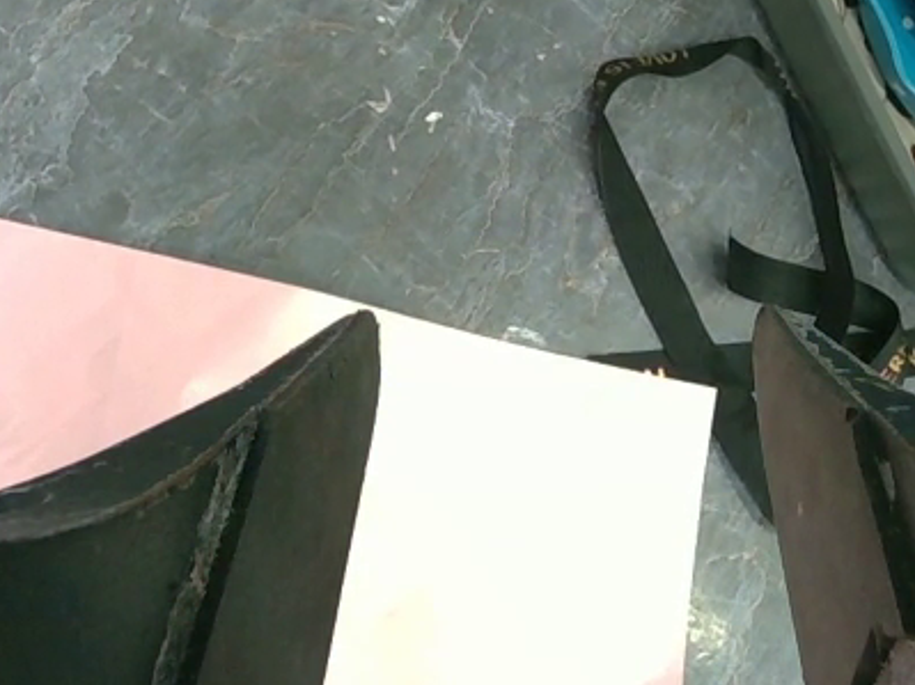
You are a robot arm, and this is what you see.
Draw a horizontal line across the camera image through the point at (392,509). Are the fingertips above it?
yep
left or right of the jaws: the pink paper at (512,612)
left
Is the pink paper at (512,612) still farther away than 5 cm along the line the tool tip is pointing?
nope
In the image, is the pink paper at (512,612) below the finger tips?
yep
